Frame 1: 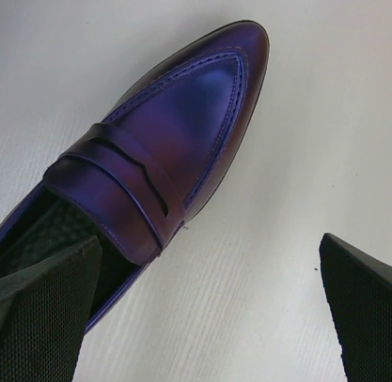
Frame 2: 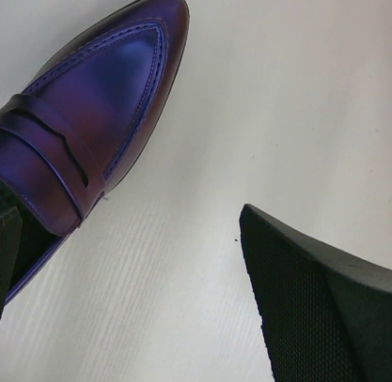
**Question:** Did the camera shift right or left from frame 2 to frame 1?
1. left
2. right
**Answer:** 1

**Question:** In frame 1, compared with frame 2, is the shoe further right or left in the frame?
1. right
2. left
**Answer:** 1

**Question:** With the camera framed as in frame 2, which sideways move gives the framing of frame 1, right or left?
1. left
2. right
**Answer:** 1

